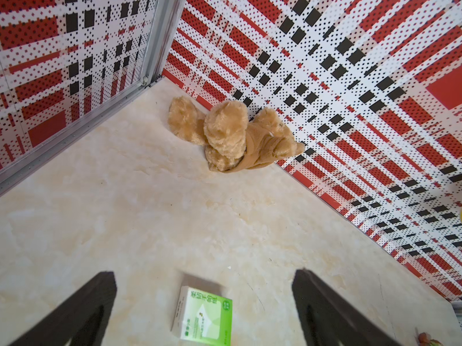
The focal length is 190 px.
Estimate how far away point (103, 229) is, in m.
0.277
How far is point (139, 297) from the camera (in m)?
0.256
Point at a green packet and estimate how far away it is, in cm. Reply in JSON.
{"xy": [201, 325], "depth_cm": 24.8}
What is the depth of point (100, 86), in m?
0.395
